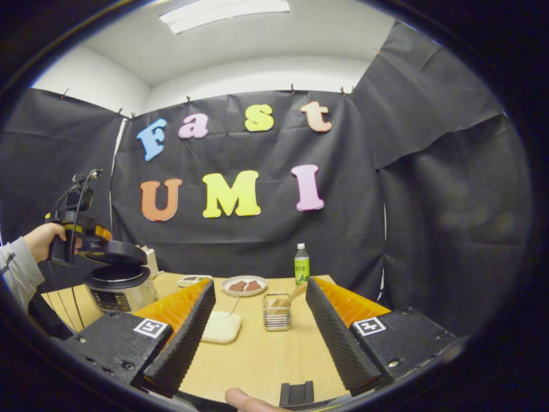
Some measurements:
I want to know how far the rice cooker at (119,280) is from the camera. I need it in inches. Return JSON.
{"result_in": 12.8}
For this image, determine the depth of the point at (198,234). I need it in inches. Return JSON.
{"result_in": 40.5}
the depth at the wooden spoon at (296,293) in inches? Return JSON.
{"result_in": 16.0}
How far does the point at (315,168) lie from the point of view of this shot in inches? Return JSON.
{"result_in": 43.3}
What is the true 3D distance from the rice cooker at (119,280) to the wooden spoon at (296,293) in inches? Return JSON.
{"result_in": 19.2}
